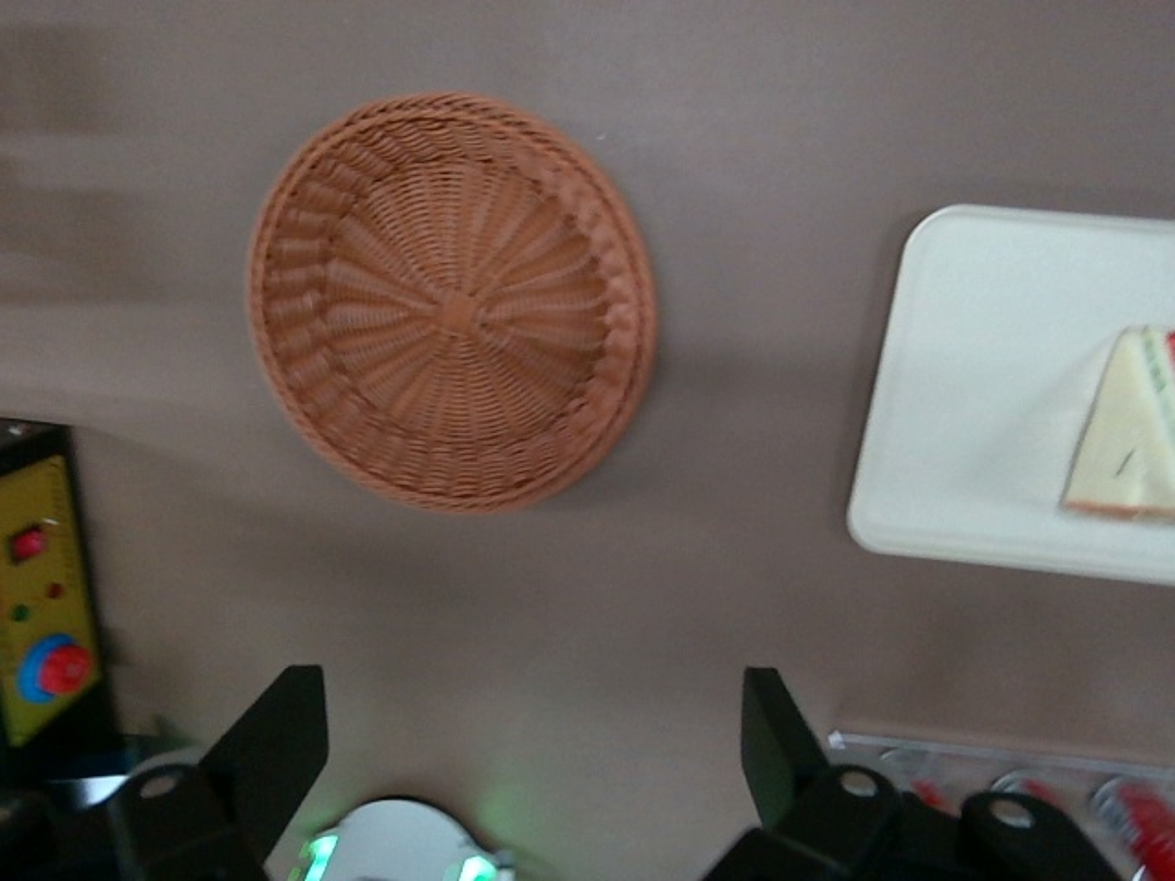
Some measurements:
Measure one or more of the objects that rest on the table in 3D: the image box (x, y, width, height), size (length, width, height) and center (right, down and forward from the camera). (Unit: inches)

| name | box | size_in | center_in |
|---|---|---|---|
| brown wicker basket | [250, 94, 405, 418] | [11.1, 11.1, 2.4] | [-3.8, -3.6, 20.6] |

